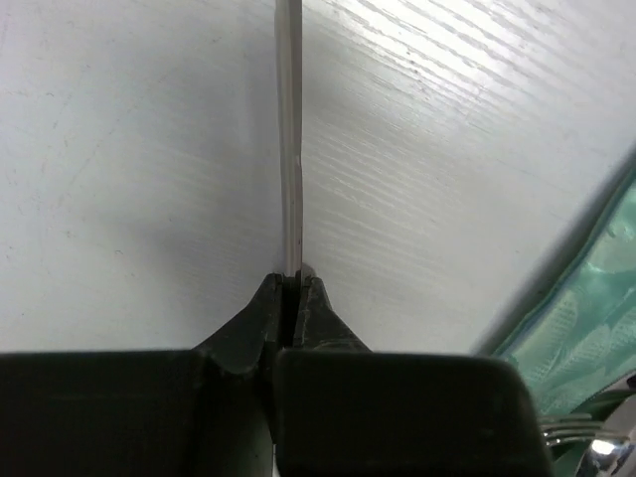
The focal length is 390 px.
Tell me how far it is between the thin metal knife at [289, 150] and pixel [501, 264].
3.5 in

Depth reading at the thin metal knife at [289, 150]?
5.0 in

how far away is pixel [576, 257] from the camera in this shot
5.6 in

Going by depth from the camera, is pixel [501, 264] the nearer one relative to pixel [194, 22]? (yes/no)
no

